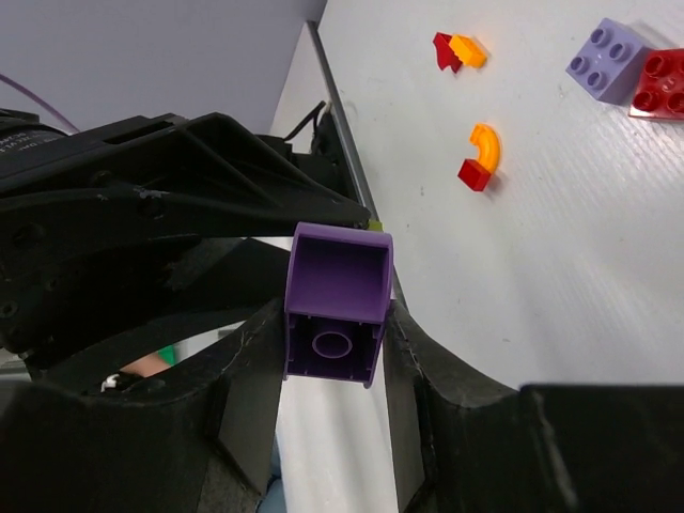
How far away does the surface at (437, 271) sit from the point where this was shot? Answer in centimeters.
Its depth is about 38.9 centimeters.
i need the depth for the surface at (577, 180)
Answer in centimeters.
I'd say 26.0 centimeters.
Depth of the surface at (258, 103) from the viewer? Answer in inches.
It's roughly 32.1 inches from the lens.
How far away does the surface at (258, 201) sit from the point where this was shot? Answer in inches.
6.2 inches from the camera.
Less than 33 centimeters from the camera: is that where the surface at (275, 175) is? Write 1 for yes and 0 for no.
1
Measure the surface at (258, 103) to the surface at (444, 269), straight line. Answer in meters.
approx 0.595 meters
